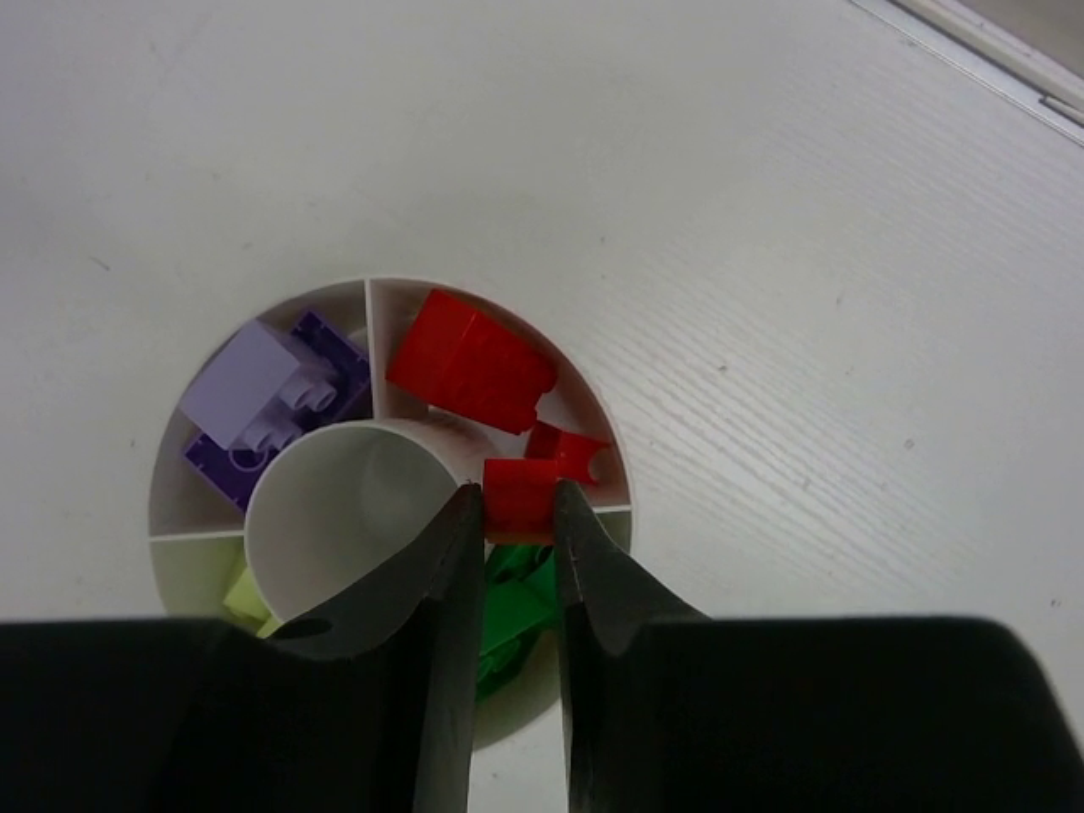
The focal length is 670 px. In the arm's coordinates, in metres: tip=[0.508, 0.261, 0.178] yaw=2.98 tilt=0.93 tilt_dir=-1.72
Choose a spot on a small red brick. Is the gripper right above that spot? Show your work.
Small red brick: at (520, 495)
Spot straight below the gripper: (522, 497)
Error right in the image: about 0.000 m
Error up in the image: about 0.001 m
Image right, in the arm's axes = (cos(yaw), sin(yaw)) = (cos(2.98), sin(2.98)) = (-0.987, 0.161)
Image up, in the arm's axes = (-sin(yaw), cos(yaw)) = (-0.161, -0.987)
Move = error right * image right + error up * image up = 0.000 * (-0.987, 0.161) + 0.001 * (-0.161, -0.987) = (0.000, -0.001) m
Target = tip + move = (0.508, 0.261) + (0.000, -0.001) = (0.508, 0.260) m
Length of the move = sqrt(0.000^2 + (-0.001)^2) = 0.001 m
Lined up (within 0.02 m)? 0.001 < 0.02, so yes
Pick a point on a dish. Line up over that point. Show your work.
Dish: at (170, 492)
Spot straight below the gripper: (522, 497)
Error right in the image: about -0.111 m
Error up in the image: about -0.002 m
Image right, in the arm's axes = (cos(yaw), sin(yaw)) = (cos(2.98), sin(2.98)) = (-0.987, 0.161)
Image up, in the arm's axes = (-sin(yaw), cos(yaw)) = (-0.161, -0.987)
Move = error right * image right + error up * image up = -0.111 * (-0.987, 0.161) + (-0.002) * (-0.161, -0.987) = (0.110, -0.016) m
Target = tip + move = (0.508, 0.261) + (0.110, -0.016) = (0.618, 0.245) m
Length of the move = sqrt(0.110^2 + (-0.016)^2) = 0.111 m
Lined up to begin with (within 0.02 m)? 0.111 >= 0.02, so no
